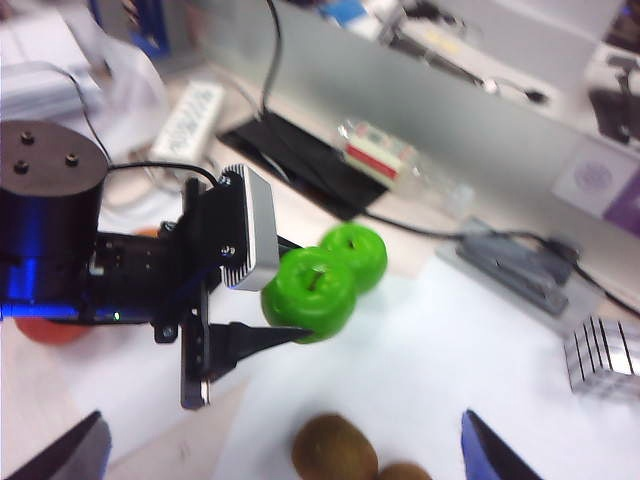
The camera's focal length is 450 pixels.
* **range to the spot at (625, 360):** 425 millimeters
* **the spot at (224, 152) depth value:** 675 millimeters
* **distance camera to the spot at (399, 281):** 539 millimeters
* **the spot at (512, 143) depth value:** 538 millimeters
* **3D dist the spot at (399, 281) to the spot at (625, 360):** 232 millimeters
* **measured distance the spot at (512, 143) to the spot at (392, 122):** 172 millimeters
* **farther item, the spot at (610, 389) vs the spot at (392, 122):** the spot at (392, 122)
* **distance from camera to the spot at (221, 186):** 260 millimeters
